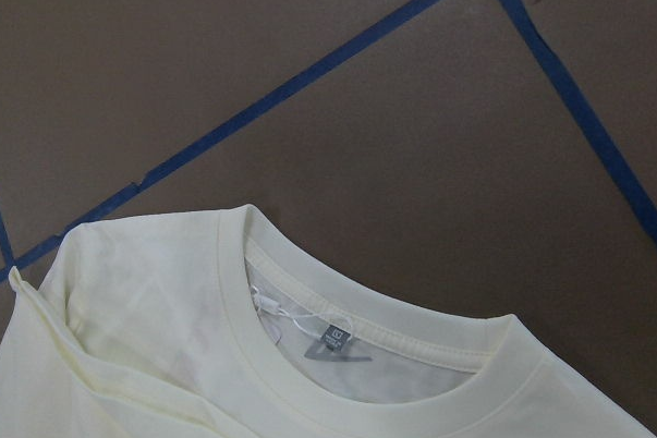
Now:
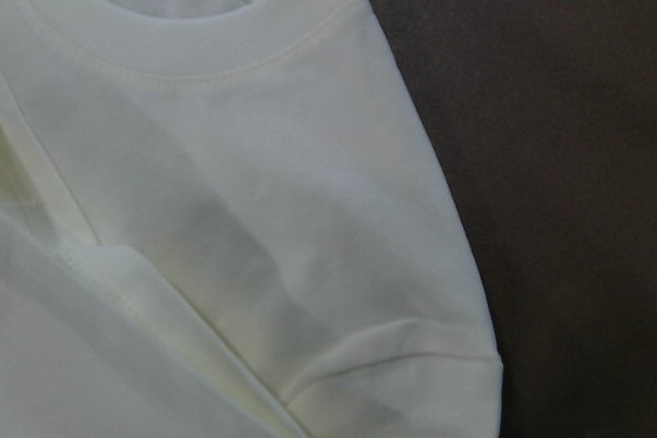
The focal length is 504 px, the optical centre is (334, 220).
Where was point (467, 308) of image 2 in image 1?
out of view
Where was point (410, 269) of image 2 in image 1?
out of view
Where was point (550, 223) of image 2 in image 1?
out of view
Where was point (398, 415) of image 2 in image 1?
out of view
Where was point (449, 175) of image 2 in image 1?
out of view
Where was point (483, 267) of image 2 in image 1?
out of view
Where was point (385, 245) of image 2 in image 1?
out of view
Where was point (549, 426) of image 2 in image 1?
out of view
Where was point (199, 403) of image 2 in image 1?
out of view
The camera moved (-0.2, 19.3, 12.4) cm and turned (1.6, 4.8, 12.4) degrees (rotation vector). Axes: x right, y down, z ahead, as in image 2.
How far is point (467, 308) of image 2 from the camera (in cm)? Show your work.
Same point in image 1: out of view, so can't triangulate
Depth by eye ~ 14.5 cm
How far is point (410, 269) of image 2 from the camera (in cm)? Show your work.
Same point in image 1: out of view, so can't triangulate
Depth by eye ~ 15.0 cm
